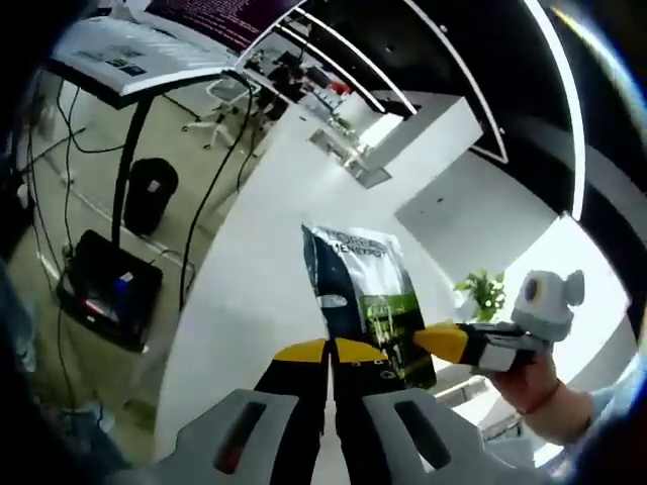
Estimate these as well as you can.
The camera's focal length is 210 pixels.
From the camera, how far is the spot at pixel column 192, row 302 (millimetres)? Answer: 149
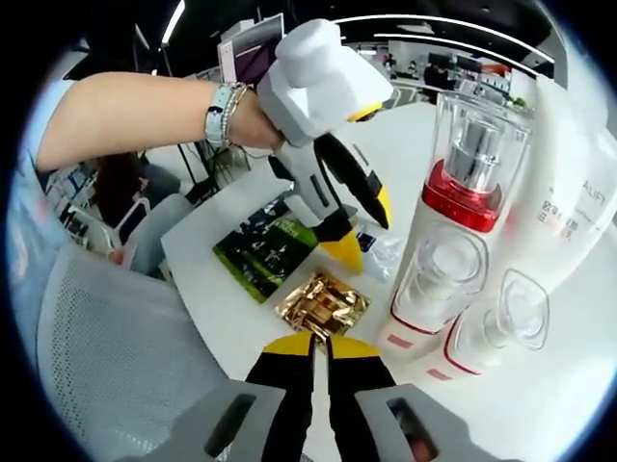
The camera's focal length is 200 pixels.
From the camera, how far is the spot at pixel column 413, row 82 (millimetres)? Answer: 1760
